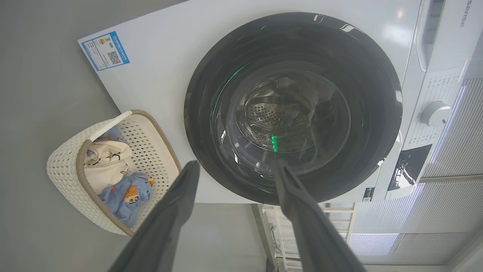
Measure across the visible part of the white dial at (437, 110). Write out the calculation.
True size ≈ 5.6 cm
Edge pixels: (428, 125), (443, 102)
Size in pixels = √((443 − 428)² + (125 − 102)²) = 27 px
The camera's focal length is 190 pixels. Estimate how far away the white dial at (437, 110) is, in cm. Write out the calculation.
Depth = focal length × true size ÷ size in pixels = 190 × 5.6 ÷ 27 = 39.4 cm
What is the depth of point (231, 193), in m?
0.635
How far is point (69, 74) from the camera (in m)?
0.417
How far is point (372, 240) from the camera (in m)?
1.939
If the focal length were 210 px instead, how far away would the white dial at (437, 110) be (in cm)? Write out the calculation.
Depth = focal length × true size ÷ size in pixels = 210 × 5.6 ÷ 27 = 43.6 cm
